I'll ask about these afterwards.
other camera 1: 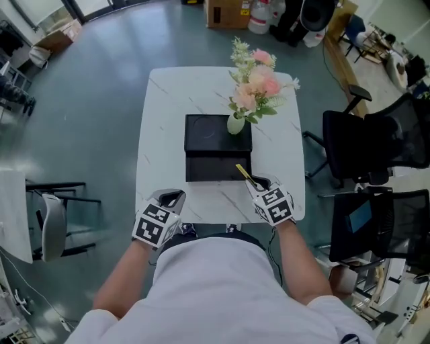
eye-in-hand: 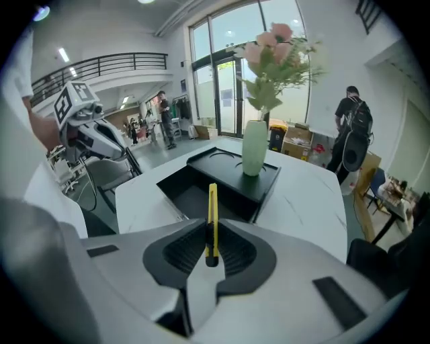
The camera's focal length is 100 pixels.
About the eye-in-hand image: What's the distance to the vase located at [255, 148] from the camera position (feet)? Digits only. 0.7
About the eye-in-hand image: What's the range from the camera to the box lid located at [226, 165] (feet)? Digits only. 1.0
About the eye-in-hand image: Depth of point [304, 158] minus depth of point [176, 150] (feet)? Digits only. -4.2
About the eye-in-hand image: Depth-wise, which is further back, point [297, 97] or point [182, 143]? point [182, 143]
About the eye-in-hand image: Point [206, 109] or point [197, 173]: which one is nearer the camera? point [197, 173]
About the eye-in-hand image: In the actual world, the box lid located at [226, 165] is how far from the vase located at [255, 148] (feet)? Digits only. 0.4
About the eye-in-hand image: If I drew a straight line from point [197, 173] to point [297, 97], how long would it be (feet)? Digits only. 9.5
